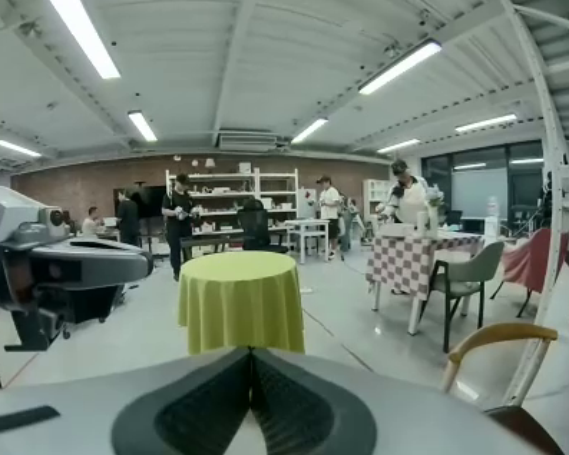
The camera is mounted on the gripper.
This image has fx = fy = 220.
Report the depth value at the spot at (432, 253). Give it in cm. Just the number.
144.5
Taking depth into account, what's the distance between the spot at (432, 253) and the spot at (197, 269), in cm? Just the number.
158.1
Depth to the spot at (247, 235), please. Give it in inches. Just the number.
117.4
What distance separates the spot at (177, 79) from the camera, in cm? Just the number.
242.7
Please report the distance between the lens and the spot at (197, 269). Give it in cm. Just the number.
99.3
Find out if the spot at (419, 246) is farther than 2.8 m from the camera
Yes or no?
no
